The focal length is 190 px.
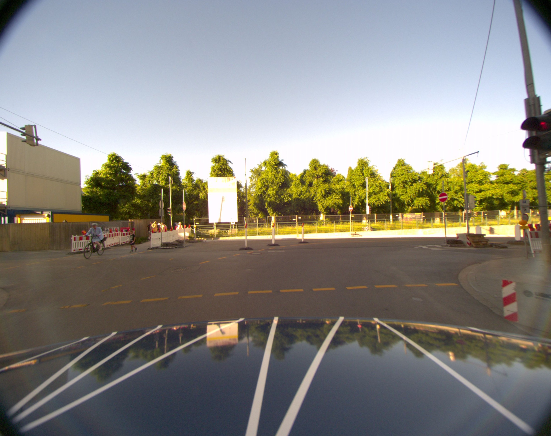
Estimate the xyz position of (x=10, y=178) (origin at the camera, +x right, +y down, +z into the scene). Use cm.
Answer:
(-2018, -318, 1467)

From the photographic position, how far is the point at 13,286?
573cm

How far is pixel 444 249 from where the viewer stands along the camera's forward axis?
1157 cm

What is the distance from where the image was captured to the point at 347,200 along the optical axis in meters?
29.8

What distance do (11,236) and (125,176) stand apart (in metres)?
13.0

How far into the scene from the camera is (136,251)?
37.4 feet

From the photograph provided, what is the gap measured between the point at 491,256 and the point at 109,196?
32934mm

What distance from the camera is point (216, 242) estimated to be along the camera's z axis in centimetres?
1772

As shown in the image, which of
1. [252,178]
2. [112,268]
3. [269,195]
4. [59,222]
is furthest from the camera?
[252,178]

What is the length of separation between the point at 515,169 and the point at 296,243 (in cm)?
4543

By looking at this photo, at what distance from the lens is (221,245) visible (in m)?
15.2

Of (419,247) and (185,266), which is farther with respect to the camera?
(419,247)

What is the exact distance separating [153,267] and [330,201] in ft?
71.1

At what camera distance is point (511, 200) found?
112 feet

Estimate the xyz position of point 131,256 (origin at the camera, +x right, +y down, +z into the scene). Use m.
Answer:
(-7.92, 1.96, 10.60)

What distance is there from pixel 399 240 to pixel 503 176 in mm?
35240

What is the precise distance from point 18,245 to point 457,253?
27.8m

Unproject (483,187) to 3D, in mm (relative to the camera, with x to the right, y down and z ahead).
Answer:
(33997, -5383, 31854)

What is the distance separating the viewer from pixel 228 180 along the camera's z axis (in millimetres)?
20984

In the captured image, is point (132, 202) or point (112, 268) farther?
point (132, 202)

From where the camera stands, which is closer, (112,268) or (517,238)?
(112,268)

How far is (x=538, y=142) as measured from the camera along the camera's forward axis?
2.67 meters

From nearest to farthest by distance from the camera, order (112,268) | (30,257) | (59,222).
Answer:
(112,268) < (30,257) < (59,222)
